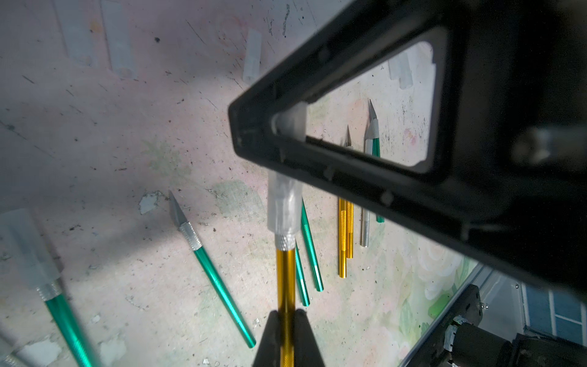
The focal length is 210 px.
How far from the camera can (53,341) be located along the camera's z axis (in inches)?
4.74

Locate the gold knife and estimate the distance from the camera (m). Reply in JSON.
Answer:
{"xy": [285, 276], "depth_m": 0.082}

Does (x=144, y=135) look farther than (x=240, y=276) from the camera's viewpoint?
No

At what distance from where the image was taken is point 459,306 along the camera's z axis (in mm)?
340

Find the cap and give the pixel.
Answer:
(283,208)

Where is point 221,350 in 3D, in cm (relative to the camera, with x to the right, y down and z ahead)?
(-5.3, 11.7, 16.6)

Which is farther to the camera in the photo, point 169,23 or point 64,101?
point 169,23

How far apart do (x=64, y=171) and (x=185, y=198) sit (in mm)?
65

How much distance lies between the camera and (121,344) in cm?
13.5

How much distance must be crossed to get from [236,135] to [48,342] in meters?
0.167

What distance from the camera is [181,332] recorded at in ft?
0.498

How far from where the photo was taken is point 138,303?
139mm

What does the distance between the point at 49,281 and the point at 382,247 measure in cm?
28.8

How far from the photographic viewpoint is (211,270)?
0.155m

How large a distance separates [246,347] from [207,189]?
5.11 inches

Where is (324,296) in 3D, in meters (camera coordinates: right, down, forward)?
(0.039, 0.099, 0.214)

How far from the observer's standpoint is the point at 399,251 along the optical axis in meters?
0.272

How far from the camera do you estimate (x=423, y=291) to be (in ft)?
1.000

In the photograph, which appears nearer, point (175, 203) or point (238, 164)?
point (175, 203)
